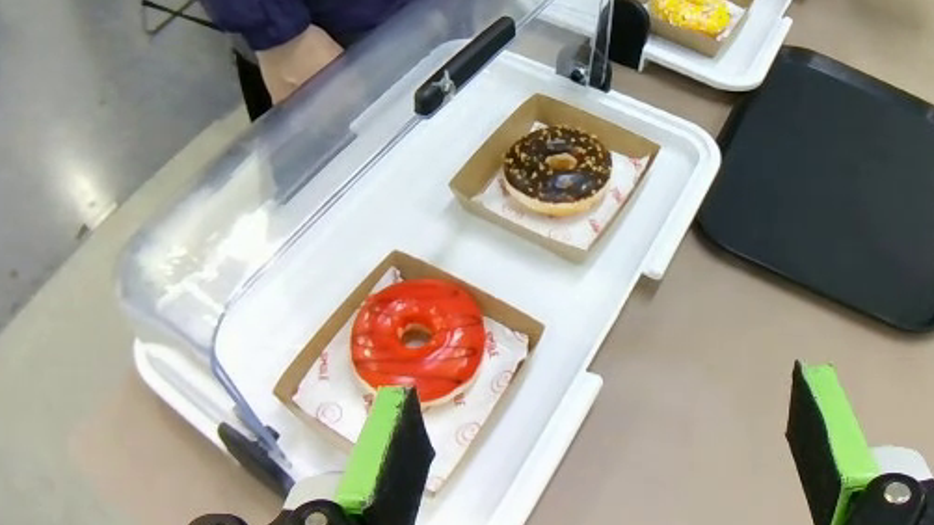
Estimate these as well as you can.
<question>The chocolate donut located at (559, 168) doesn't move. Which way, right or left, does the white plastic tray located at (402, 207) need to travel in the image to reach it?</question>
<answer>right</answer>
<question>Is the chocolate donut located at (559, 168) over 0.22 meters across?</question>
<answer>No.</answer>
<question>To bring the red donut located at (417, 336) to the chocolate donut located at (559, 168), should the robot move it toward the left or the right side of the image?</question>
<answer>right</answer>
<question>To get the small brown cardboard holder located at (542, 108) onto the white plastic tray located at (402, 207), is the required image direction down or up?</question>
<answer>down</answer>
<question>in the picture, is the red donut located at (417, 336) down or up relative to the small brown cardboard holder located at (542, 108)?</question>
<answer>down</answer>
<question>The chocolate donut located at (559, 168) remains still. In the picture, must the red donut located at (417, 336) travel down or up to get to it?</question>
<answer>up</answer>
